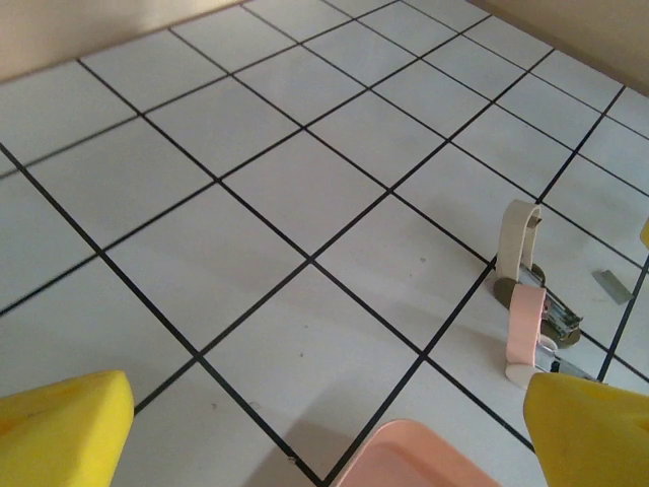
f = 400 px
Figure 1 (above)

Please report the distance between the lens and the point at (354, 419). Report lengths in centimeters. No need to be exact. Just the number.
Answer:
23
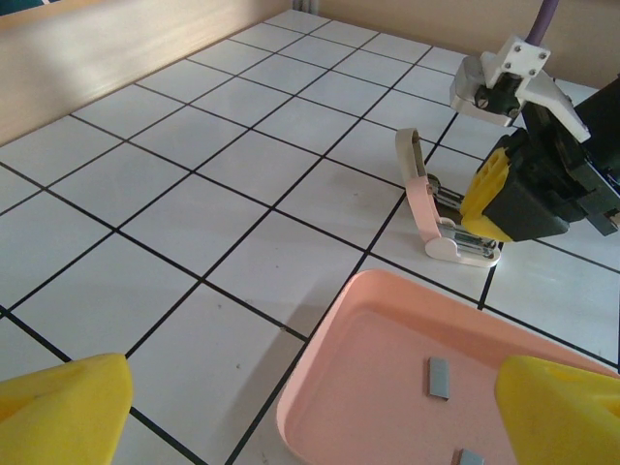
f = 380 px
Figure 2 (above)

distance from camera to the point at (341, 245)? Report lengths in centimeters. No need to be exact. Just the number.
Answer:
34
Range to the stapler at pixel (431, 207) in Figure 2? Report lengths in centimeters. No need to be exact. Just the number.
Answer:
30
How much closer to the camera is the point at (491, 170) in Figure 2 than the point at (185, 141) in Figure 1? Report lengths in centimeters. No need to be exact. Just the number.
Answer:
5
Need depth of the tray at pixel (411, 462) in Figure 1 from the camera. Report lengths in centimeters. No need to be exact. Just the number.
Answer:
22
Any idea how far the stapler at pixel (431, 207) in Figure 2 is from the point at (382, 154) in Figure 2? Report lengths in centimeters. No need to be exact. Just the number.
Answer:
15
